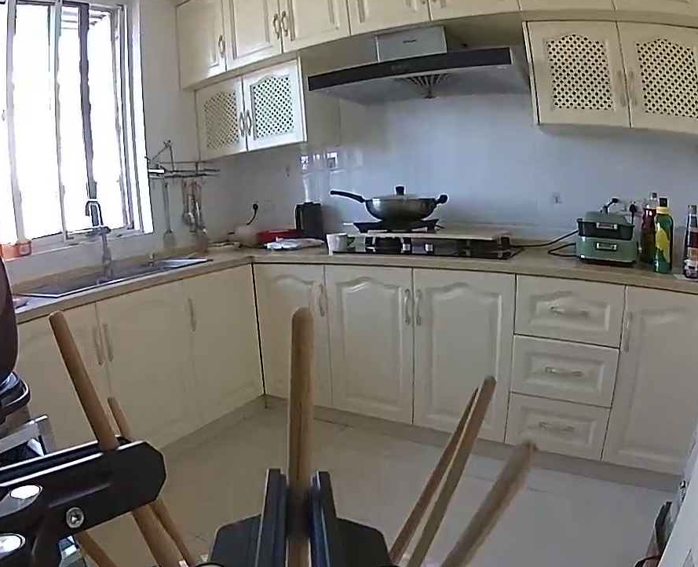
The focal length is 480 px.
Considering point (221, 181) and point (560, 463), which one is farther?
point (221, 181)

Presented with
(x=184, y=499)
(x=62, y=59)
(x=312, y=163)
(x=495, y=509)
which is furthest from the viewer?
(x=312, y=163)

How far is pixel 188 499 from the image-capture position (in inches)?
61.12

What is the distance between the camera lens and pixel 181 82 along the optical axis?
250.6 centimetres

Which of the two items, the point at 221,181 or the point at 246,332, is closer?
the point at 246,332

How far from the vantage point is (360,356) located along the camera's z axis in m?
2.039

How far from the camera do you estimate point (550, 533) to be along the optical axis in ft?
4.246

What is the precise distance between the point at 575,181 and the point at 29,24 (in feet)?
8.683

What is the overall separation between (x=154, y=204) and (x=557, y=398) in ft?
6.946

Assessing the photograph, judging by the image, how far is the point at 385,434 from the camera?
203.9 centimetres

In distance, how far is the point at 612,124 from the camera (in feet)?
5.232

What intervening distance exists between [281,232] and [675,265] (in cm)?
192.2

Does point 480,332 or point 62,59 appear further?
point 62,59

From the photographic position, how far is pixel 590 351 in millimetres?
1541

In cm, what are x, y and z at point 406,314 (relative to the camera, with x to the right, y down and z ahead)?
(22.4, 11.8, 189.4)

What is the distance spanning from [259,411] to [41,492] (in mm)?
2331

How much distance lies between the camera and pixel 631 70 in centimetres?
150.2

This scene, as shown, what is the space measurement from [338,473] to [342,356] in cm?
52.6

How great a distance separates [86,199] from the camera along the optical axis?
2128 millimetres

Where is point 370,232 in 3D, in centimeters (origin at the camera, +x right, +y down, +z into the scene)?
(9.7, -22.4, 210.5)

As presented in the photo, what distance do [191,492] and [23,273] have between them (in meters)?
1.215

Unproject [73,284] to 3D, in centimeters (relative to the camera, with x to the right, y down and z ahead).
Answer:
(-118.5, -3.1, 186.9)

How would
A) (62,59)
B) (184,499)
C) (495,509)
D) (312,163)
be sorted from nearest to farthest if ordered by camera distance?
1. (495,509)
2. (184,499)
3. (62,59)
4. (312,163)
